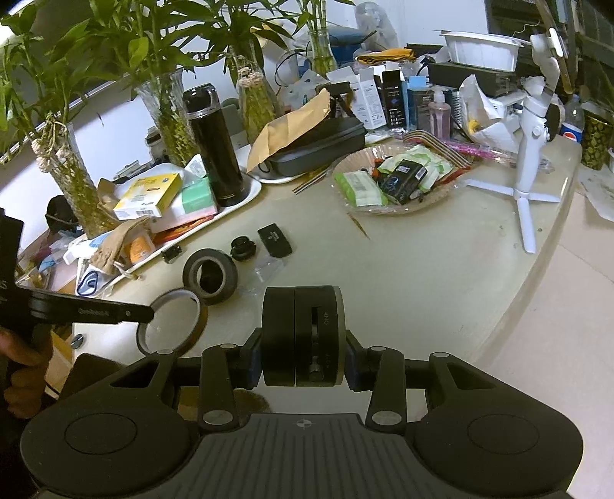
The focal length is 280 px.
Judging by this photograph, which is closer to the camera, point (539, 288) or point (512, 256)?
point (539, 288)

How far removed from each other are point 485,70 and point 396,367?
0.788m

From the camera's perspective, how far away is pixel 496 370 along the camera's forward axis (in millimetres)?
232

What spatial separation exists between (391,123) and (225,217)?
49.5 centimetres

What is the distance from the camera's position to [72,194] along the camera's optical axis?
0.461m

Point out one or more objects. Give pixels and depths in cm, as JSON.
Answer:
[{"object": "thick black disc", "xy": [302, 336], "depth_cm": 10.9}]

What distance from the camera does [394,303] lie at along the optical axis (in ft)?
1.041

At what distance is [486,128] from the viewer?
0.455 meters

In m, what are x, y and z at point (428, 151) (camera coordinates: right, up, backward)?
(0.244, 0.224, -0.490)

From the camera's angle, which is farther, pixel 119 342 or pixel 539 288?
pixel 119 342

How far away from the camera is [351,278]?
35.9 cm

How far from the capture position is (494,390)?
61mm

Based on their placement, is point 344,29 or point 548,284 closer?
point 548,284

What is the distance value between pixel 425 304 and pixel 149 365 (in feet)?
0.972

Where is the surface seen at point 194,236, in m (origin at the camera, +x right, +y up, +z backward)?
(-0.200, 0.055, -0.503)

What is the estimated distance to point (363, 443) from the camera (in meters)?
0.050

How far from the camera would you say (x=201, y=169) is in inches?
21.10

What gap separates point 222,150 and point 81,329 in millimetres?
413
